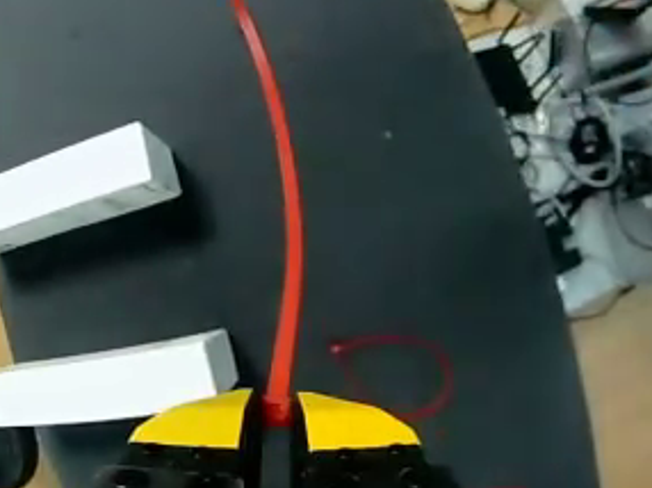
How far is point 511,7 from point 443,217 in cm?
120.7

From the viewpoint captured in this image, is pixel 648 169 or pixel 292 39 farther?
pixel 648 169

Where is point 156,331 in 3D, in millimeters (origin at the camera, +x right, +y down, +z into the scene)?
(-197, 107, 539)

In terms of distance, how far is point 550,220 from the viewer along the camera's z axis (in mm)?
1189

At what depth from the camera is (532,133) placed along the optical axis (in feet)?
4.040

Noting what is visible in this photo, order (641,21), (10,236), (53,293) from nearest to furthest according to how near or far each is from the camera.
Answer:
(10,236) < (53,293) < (641,21)

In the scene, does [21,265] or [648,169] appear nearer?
[21,265]

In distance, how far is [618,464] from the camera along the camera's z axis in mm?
1295

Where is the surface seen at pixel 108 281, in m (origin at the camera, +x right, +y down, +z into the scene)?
(-0.260, 0.050, 0.541)

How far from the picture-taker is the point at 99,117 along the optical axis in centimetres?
55.1

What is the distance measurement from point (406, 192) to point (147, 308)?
1.095 feet

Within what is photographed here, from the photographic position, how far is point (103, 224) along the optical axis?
545 mm

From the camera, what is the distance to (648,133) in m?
1.061

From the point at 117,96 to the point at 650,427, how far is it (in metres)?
1.787

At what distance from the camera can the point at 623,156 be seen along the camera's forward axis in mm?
1147

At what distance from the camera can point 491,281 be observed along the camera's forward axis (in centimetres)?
55.1

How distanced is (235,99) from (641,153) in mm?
1160

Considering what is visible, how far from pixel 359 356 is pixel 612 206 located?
0.949 meters

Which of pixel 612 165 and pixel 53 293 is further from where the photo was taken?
pixel 612 165

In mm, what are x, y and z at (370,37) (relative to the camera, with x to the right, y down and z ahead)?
(59, -255, 563)

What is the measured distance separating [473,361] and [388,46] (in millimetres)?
396

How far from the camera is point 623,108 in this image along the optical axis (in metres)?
1.021

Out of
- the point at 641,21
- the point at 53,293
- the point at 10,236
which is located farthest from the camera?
the point at 641,21
